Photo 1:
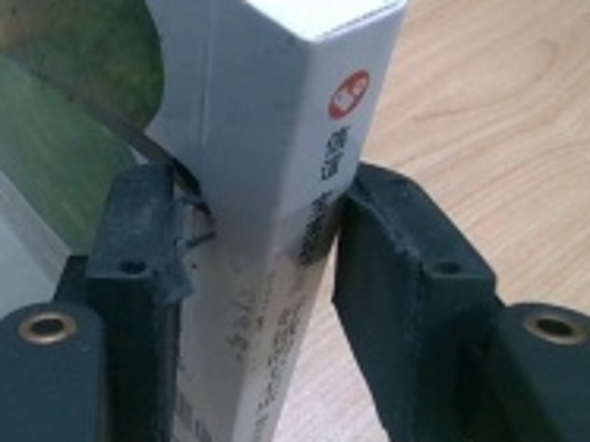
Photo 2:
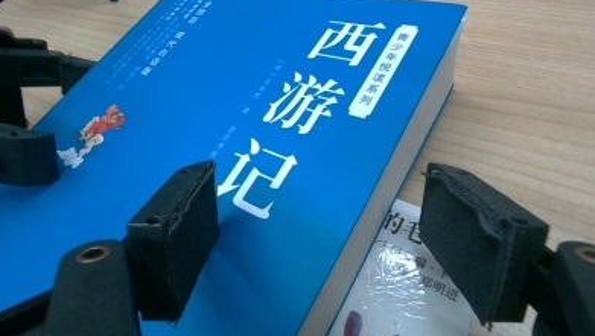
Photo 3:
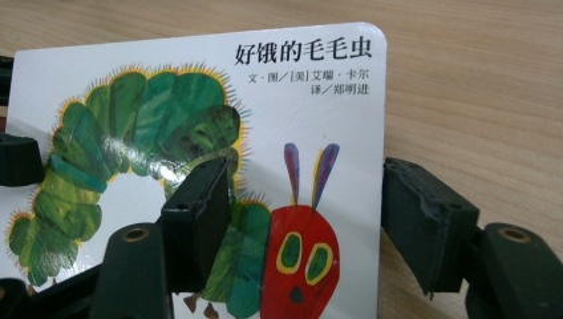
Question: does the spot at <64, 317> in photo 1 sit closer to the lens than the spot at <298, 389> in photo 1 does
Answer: Yes

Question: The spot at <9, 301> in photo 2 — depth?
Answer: 9.5 centimeters

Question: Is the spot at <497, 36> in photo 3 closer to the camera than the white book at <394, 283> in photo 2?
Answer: No

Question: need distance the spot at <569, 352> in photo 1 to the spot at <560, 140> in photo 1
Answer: 22.7 centimeters

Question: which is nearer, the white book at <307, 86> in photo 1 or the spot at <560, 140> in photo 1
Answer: The white book at <307, 86> in photo 1

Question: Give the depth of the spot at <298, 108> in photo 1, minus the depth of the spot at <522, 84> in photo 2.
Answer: -7.6 centimeters

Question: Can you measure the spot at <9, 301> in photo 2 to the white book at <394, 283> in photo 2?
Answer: 11.9 centimeters

